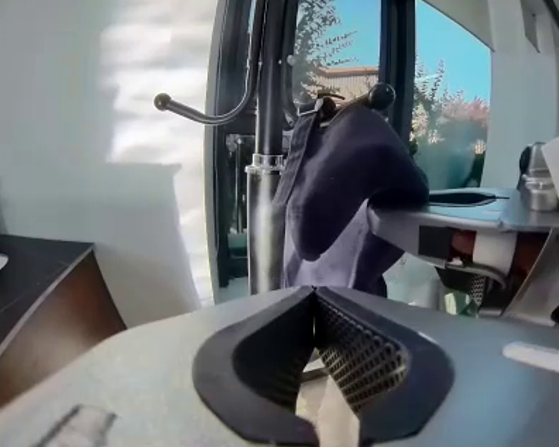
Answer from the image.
**Question:** What's the distance from my viewpoint to the spot at pixel <403, 28>? Use a full sentence.
**Answer:** The camera sees the spot at pixel <403, 28> at a depth of 23.5 inches.

**Question:** Tell which is farther away: the dark cloth at <340, 181> or the spot at pixel <187, 16>. Use a full sentence.
**Answer:** Of the dark cloth at <340, 181> and the spot at pixel <187, 16>, the more distant from the viewpoint is the spot at pixel <187, 16>.

**Question:** Tell me how far into the scene the coat stand at <268, 109> sits, measured from the camera. Use a full sentence.
**Answer:** The estimated depth of the coat stand at <268, 109> from the camera is 8.3 inches.

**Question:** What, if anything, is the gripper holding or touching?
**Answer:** Nothing that can be seen.

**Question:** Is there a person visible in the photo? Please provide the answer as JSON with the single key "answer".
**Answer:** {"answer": "no"}

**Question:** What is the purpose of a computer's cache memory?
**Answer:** Cache memory stores frequently used data so that the processor can access it more quickly.

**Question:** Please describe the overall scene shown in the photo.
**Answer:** The photo shows a bright interior with a metal stand bearing curved hooks, from which a dark fabric item hangs in front of dark-framed windows. Trees and a blue sky are visible outside, and sunlight falls on the pale wall to the left. The black fingers of a gripper appear in the foreground, with a dark-topped piece of furniture at the left and assorted equipment at the right.

